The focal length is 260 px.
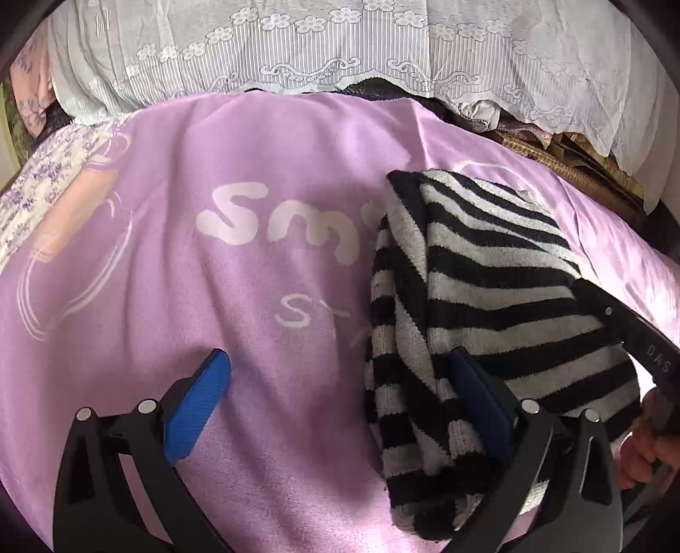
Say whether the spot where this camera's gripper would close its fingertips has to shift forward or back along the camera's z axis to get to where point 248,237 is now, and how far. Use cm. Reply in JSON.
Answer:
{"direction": "forward", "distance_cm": 2.7}

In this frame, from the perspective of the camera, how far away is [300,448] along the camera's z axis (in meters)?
0.10

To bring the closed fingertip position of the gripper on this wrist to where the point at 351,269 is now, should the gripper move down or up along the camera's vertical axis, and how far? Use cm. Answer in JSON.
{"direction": "up", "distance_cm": 4.0}

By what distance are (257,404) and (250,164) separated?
193mm

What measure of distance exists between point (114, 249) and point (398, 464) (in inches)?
8.62

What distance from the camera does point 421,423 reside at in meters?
0.09

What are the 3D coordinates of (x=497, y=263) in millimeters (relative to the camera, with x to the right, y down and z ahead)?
(95, -9, 134)

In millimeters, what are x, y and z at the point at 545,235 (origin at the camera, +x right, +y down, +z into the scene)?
(171, -35, 162)

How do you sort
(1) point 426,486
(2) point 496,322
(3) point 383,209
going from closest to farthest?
(1) point 426,486 < (2) point 496,322 < (3) point 383,209

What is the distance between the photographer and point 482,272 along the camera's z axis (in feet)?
0.43

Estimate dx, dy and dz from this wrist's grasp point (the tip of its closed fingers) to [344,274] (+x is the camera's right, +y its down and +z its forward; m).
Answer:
(0.005, -0.037, 0.025)

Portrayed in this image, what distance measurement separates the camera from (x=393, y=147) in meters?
0.26

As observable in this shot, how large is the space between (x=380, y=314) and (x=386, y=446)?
0.06 meters

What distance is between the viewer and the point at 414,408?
0.09 m

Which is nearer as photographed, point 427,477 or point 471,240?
point 427,477

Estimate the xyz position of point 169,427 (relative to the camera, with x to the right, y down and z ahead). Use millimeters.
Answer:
(-54, 48, 62)

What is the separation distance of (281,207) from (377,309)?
0.10m

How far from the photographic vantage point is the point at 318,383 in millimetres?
116

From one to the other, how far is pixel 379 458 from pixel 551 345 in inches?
4.07

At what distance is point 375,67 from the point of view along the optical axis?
353 millimetres

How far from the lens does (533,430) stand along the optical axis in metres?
0.05

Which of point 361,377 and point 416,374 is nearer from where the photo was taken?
point 416,374

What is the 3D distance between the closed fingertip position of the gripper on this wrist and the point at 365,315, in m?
0.03

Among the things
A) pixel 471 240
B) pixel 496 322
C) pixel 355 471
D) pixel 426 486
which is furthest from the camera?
pixel 471 240

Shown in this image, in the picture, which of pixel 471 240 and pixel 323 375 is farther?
pixel 471 240

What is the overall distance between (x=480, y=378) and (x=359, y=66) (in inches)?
19.54

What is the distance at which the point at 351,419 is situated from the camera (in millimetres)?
109
